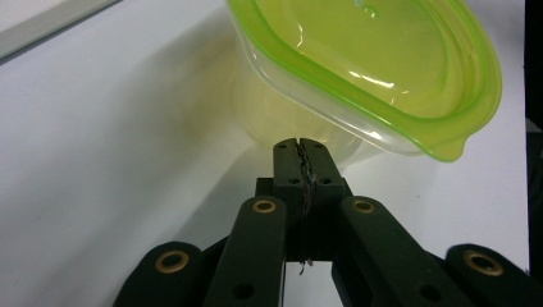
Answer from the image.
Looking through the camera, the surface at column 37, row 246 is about 0.086 m away.
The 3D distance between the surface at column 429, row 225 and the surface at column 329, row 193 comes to 0.088 m.
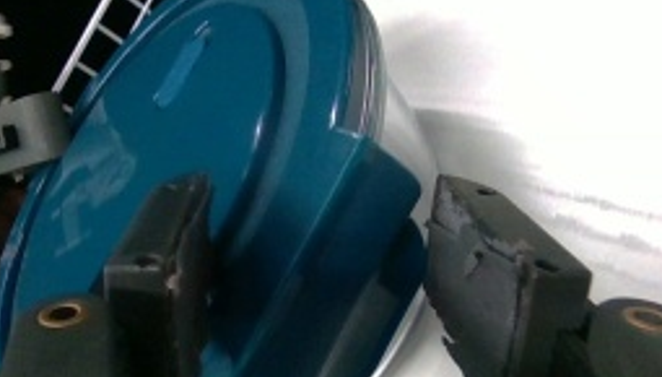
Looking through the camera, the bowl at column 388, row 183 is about 0.094 m away.
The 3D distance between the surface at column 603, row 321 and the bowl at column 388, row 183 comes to 0.036 m.
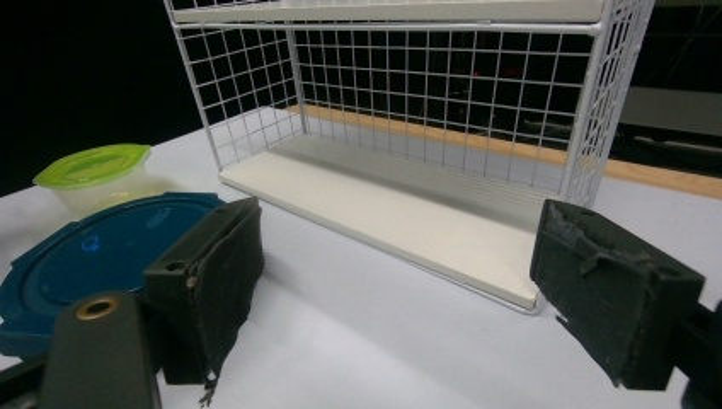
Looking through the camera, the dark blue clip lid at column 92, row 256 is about 0.252 m away.
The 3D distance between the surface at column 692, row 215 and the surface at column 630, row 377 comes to 0.392 m.
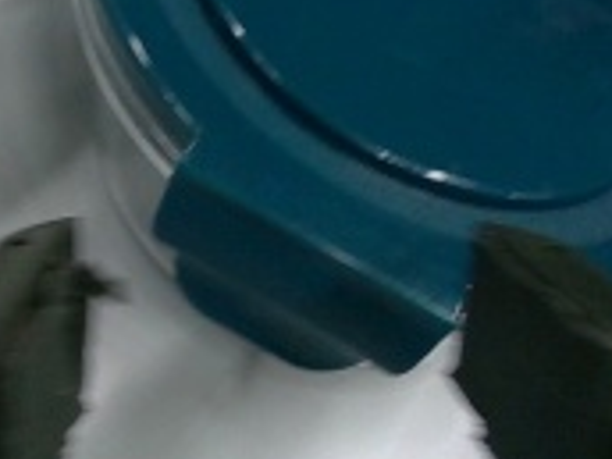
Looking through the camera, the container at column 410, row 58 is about 0.136 m away.
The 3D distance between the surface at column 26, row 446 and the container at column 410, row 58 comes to 0.092 m.
